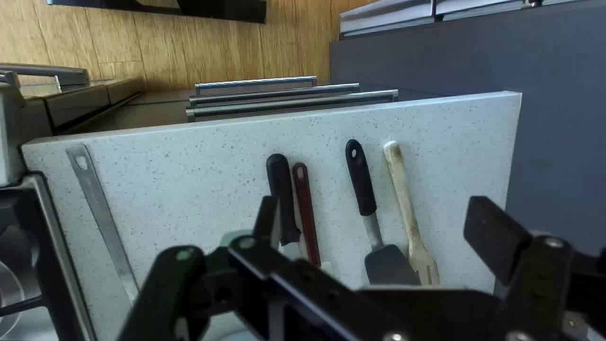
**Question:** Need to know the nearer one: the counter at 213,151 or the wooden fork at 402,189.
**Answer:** the counter

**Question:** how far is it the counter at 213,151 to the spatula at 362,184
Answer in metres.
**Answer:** 0.20 metres

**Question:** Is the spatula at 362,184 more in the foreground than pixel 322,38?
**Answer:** yes

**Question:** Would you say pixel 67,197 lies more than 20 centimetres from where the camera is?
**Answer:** yes

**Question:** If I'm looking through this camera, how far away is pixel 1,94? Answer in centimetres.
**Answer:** 36 centimetres

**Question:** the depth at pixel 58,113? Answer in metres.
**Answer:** 0.48 metres

